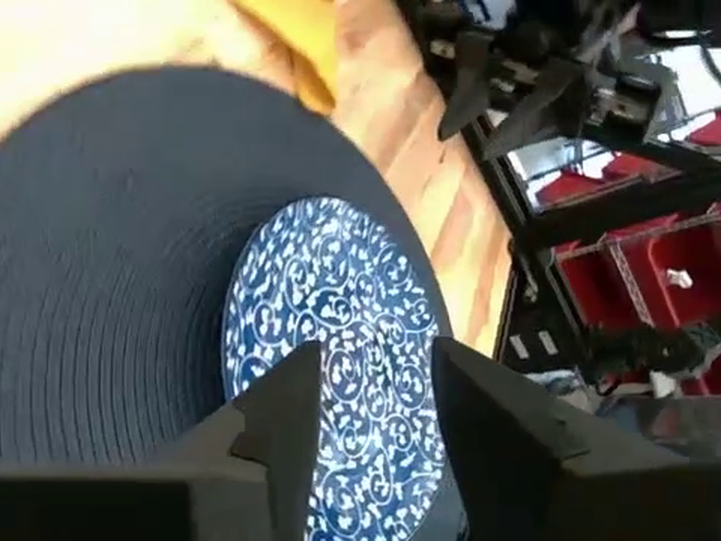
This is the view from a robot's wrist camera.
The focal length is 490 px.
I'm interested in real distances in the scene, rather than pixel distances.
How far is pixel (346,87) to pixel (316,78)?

39 millimetres.

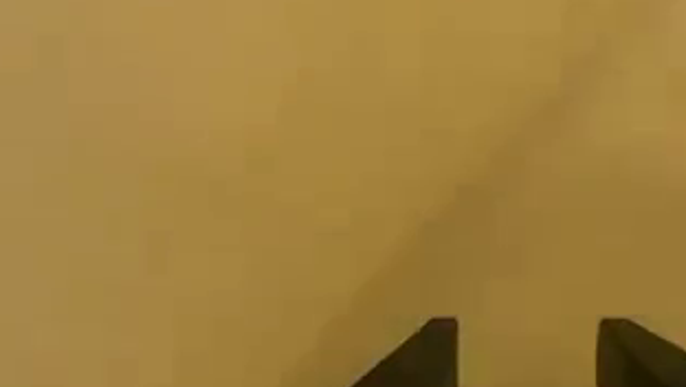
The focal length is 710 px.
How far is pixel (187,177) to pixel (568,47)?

76 millimetres.

